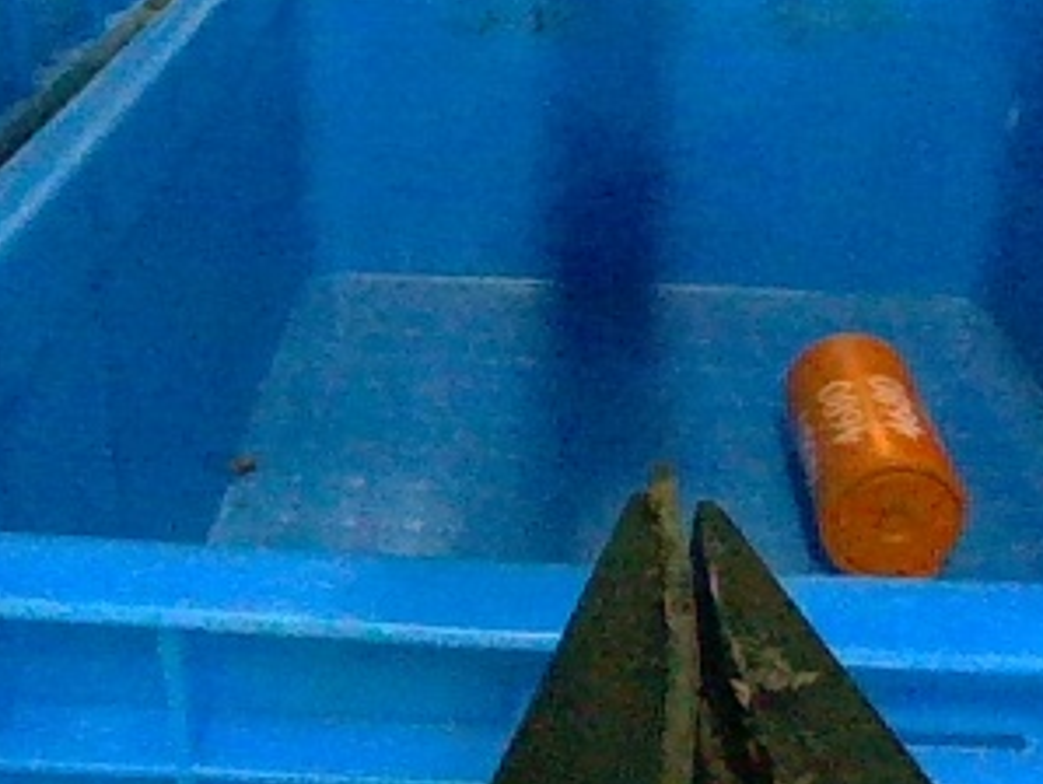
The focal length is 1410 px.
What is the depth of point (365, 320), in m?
0.563
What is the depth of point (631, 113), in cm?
57.9
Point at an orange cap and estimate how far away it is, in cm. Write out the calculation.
Pixel: (873, 446)
Opposite edges: (805, 475), (944, 440)
Size in pixels = √((944 − 805)² + (475 − 440)²) = 143 px
Physical size ≈ 4.2 cm
Depth = focal length × physical size / size in pixels = 1410 × 4.2 / 143 = 41.4 cm
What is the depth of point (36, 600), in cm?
16.4
